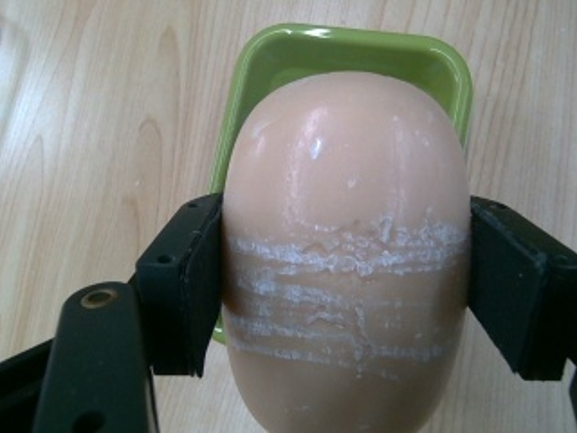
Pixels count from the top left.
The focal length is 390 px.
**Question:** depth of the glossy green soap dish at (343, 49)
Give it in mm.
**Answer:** 155

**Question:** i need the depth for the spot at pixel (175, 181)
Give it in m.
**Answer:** 0.201

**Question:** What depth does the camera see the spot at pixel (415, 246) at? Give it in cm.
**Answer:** 7.8

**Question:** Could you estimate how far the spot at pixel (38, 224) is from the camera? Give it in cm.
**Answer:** 21.6

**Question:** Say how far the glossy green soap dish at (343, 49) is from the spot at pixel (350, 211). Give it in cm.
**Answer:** 10.3

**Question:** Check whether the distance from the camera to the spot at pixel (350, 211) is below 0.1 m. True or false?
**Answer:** true

